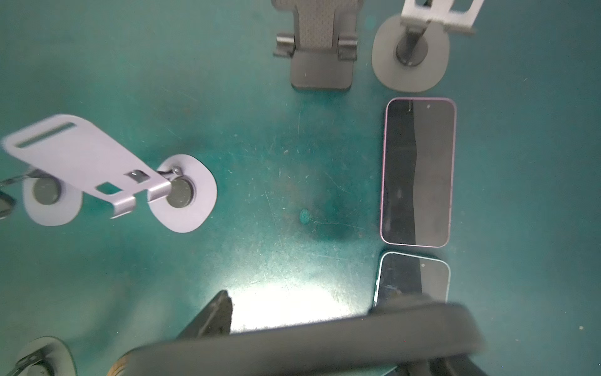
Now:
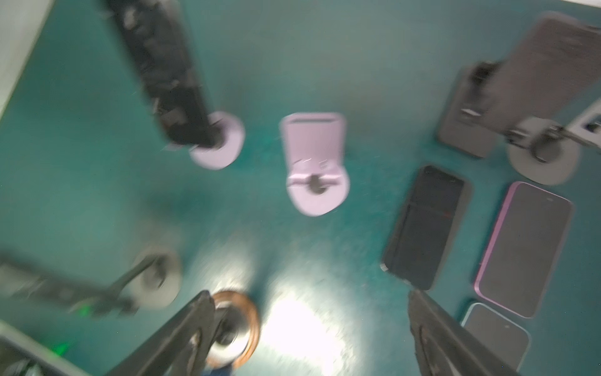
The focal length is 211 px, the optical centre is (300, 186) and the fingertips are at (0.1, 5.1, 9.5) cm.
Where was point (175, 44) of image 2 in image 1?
out of view
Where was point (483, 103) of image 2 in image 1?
[290, 21]
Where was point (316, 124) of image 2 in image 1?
[57, 135]
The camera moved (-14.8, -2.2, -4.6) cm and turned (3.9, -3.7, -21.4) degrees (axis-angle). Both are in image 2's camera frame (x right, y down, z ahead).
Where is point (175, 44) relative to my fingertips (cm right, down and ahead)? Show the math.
Match in image 1: out of view, so can't triangulate
Depth ≈ 19.8 cm
Right of the camera ≈ -11.9 cm
Down from the camera ≈ -12.4 cm
Offset = (right, down, depth) − fingertips = (-11.9, -12.4, 19.8) − (0.1, 5.1, 9.5) = (-12.0, -17.5, 10.3) cm
Is that point where the fingertips would close? no
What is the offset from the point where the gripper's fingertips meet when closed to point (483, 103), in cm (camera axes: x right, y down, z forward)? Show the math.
Match in image 1: (290, 21)
Lens distortion: small
With the camera's turn undone = (290, 21) rotated by (-3.9, 3.7, 21.4) degrees = (359, 51)
Disparity in x = 359 − 483 = -124 px
Pixels from centre = 359 − 300 = 59 px
Depth = (focal length × move right − pixels from centre × move ahead) / disparity = (211 × (-14.8) − 59 × (-4.6)) / (-124) = (-3122.8 − (-271.4)) / (-124) = -2851.4 / (-124) = 23.0 cm
Right of the camera ≈ 20.0 cm
Down from the camera ≈ -8.5 cm
Offset = (right, down, depth) − fingertips = (20.0, -8.5, 23.0) − (0.1, 5.1, 9.5) = (19.9, -13.6, 13.5) cm
Is that point where the fingertips would close? no
